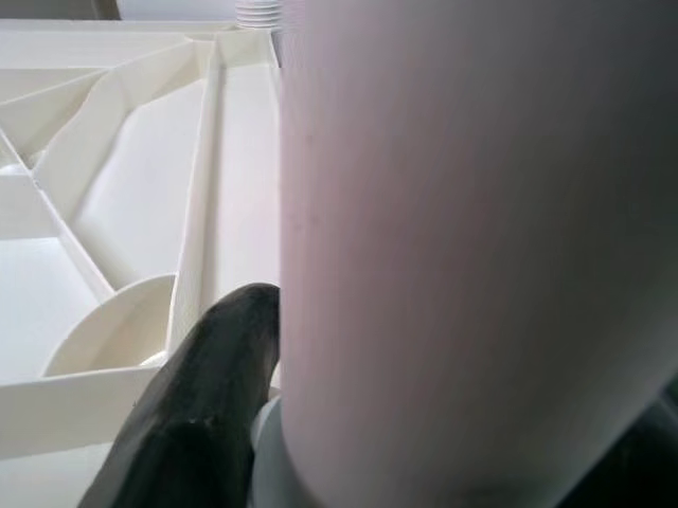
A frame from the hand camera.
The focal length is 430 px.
**Which has the larger distance to the camera, the spot at [642, 305] or the spot at [246, 304]?**
The spot at [246, 304]

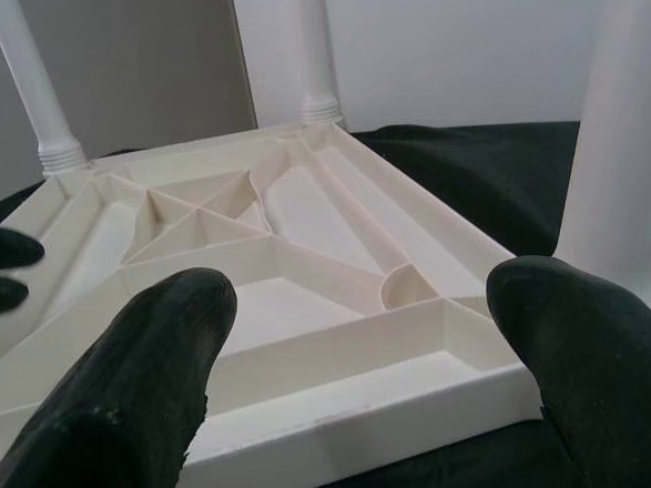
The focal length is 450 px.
**Which has the larger distance to the camera, the spot at [356, 370] or the spot at [619, 365]?**
The spot at [356, 370]

